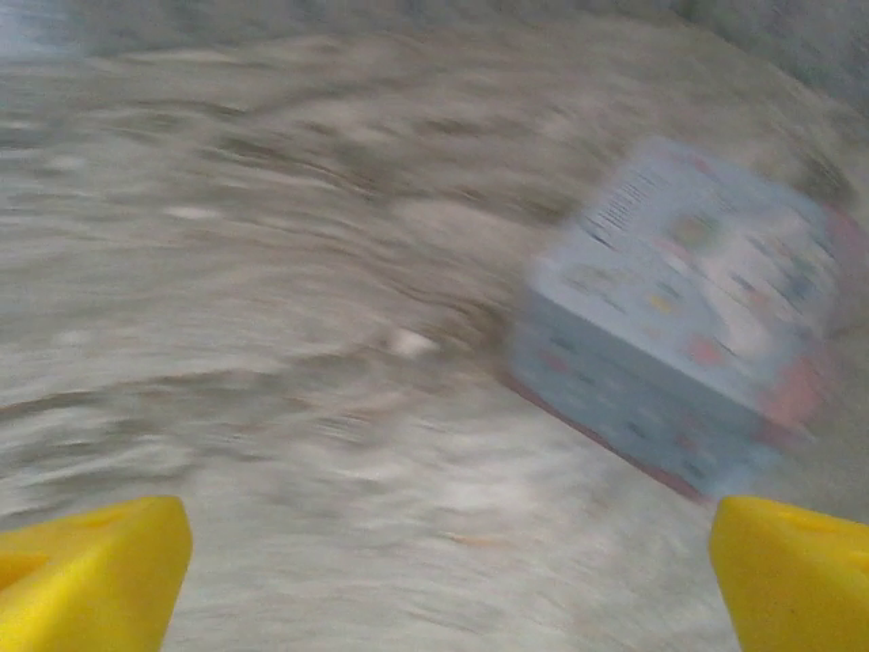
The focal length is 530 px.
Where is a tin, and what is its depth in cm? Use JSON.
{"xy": [686, 319], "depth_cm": 22.4}
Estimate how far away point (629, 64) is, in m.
0.579
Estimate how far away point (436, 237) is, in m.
0.361
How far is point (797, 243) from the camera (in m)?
0.266
